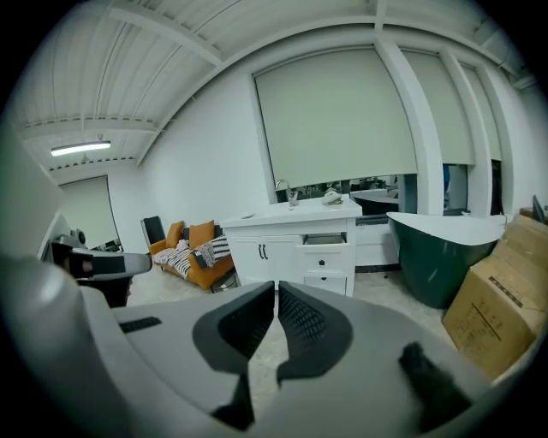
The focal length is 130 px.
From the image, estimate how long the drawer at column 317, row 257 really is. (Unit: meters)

around 0.287 meters

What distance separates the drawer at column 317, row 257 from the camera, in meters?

around 0.702 meters

